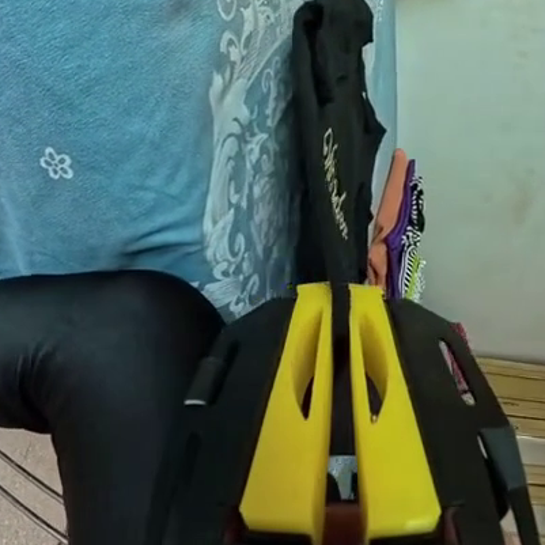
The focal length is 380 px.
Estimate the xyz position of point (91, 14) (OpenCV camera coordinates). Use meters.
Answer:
(-0.112, -0.151, 0.187)

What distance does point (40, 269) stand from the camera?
1.141 feet

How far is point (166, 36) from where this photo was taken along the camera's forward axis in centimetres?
23.6

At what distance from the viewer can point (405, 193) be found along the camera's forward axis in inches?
52.04

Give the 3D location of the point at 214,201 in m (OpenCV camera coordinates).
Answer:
(-0.051, -0.061, 0.326)

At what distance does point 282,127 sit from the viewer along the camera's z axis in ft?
1.493

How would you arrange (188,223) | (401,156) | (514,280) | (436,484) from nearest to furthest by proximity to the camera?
(436,484), (188,223), (401,156), (514,280)

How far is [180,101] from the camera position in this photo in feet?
0.872

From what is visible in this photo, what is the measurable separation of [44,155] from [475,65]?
1.409 metres

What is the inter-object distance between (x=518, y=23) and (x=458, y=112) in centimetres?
41.6

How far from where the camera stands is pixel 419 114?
136.5 cm

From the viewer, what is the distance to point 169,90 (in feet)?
0.832

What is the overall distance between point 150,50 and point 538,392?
2955 millimetres

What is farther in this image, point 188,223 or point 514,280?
point 514,280

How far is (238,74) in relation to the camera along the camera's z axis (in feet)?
1.127

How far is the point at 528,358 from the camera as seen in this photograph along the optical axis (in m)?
2.357

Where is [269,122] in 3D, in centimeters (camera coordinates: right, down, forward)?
(-0.6, -17.0, 42.2)

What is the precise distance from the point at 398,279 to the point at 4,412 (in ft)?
3.991

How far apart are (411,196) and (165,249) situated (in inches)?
47.18

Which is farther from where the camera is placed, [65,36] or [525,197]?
[525,197]

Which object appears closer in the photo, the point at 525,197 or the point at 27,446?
the point at 27,446

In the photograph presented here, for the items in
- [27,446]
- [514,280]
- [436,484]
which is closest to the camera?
[436,484]

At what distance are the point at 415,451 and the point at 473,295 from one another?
229.3 centimetres
